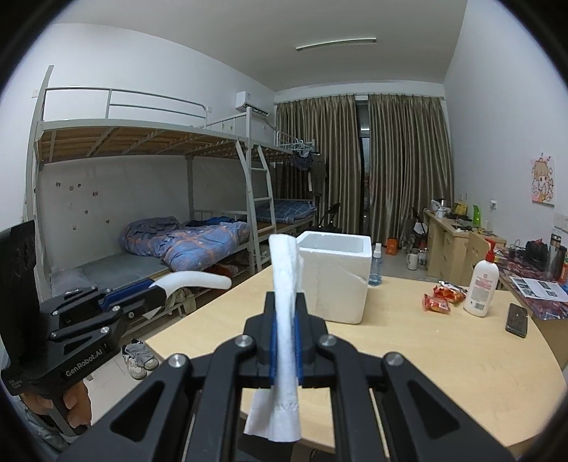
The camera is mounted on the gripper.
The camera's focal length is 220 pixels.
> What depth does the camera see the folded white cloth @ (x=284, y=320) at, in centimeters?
9.6 cm
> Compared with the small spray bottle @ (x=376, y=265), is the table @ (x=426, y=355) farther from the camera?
No
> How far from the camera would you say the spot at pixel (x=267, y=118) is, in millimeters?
3780 mm
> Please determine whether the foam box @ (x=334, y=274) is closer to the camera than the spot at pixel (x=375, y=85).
Yes
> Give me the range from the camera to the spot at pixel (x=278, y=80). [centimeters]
332.9 cm
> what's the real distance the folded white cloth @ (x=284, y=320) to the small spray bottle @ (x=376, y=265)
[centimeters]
57.4 cm
